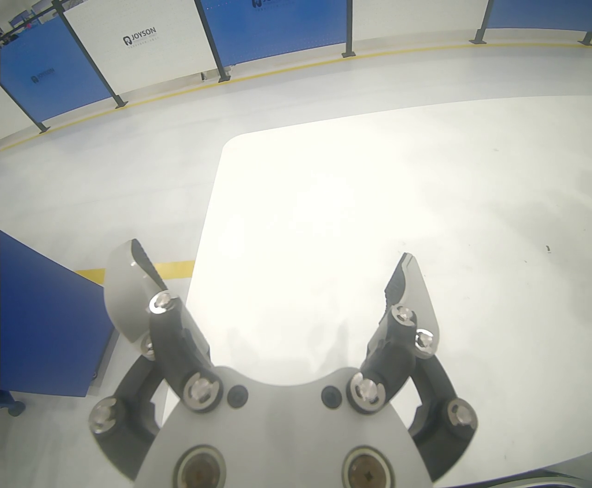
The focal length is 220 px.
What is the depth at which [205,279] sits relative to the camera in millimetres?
317

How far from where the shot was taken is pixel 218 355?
25.3 centimetres

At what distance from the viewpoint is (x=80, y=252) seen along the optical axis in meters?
1.449

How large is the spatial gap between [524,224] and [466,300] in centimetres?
15.8

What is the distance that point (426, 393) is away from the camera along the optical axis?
0.075 metres

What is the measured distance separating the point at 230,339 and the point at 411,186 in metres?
0.355

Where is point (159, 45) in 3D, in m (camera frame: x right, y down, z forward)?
(-1.450, -2.237, 2.332)

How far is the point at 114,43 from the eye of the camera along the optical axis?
2268 millimetres

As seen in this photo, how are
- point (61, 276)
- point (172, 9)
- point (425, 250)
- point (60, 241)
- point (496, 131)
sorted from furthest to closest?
point (172, 9)
point (60, 241)
point (61, 276)
point (496, 131)
point (425, 250)

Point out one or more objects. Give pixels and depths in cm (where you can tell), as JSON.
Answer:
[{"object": "white partition panel", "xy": [143, 44], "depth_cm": 230.5}, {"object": "blue panel", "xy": [50, 81]}]

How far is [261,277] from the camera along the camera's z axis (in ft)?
0.997

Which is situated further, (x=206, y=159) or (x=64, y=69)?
(x=64, y=69)

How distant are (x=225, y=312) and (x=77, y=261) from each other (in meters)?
1.734

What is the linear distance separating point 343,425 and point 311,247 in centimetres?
26.9

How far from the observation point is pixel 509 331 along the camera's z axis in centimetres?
21.7

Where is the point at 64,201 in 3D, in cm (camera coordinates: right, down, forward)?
(-195.3, -37.0, 181.7)

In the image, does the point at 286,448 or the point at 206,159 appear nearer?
the point at 286,448

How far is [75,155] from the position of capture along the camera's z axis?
2308mm
